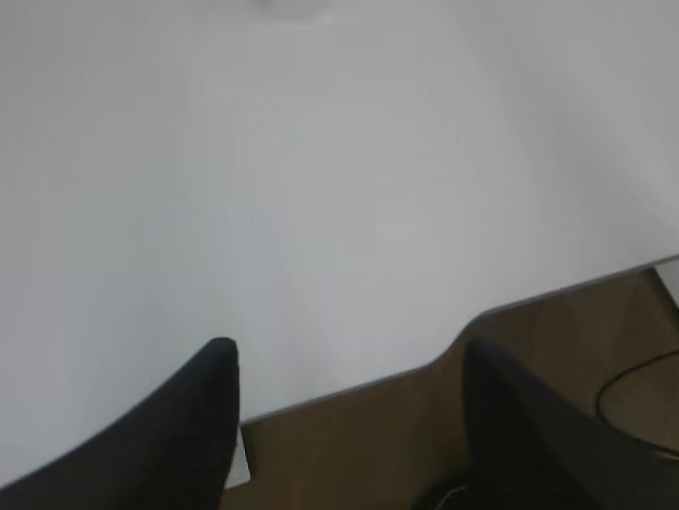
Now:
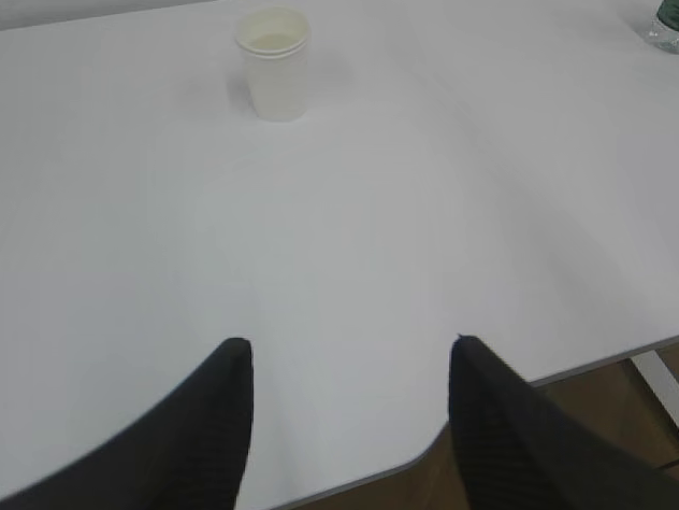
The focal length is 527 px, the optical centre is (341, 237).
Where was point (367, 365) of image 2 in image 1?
[387, 278]
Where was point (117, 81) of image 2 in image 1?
out of view
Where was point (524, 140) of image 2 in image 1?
[559, 37]
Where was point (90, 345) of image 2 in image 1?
[124, 258]
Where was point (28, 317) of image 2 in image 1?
[62, 231]
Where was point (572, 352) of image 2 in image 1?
[587, 266]
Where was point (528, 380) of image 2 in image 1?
[541, 293]
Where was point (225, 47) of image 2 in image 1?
out of view
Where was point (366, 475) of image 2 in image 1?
[385, 378]
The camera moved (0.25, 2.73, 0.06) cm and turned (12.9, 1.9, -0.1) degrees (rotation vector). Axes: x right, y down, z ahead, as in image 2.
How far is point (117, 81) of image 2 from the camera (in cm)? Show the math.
Same point in image 1: out of view, so can't triangulate
Estimated depth ≈ 57.2 cm
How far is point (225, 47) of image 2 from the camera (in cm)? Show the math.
Same point in image 1: out of view, so can't triangulate
Estimated depth ≈ 61.2 cm
